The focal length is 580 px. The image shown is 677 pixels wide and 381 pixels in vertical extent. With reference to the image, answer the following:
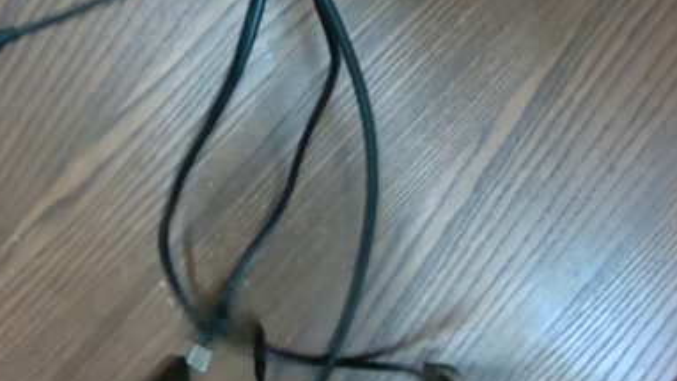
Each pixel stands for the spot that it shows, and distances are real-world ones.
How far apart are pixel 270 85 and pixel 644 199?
0.755 feet

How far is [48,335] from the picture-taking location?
33.2 cm

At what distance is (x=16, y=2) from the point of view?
31.0 cm

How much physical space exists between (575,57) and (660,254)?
12.9 cm

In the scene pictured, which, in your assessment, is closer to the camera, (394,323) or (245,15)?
(245,15)

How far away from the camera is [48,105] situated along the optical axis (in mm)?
317

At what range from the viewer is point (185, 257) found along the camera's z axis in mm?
333

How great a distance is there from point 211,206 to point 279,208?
39 millimetres

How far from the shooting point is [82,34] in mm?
314

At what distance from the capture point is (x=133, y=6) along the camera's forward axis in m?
0.314

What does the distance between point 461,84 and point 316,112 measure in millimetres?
85

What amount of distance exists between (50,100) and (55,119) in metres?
0.011

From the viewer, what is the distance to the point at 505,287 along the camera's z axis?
348 mm

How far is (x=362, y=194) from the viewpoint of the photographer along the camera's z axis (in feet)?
1.101

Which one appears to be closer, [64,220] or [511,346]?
[64,220]

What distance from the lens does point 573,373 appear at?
14.06 inches

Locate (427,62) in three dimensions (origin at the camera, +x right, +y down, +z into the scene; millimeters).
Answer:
(51, -73, 330)

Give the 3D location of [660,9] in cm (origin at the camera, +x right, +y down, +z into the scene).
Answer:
(18.4, -10.4, 33.5)

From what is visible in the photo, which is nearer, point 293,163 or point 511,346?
point 293,163

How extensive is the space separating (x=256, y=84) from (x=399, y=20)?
89 millimetres

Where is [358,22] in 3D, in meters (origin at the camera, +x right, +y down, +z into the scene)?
(0.011, -0.095, 0.324)
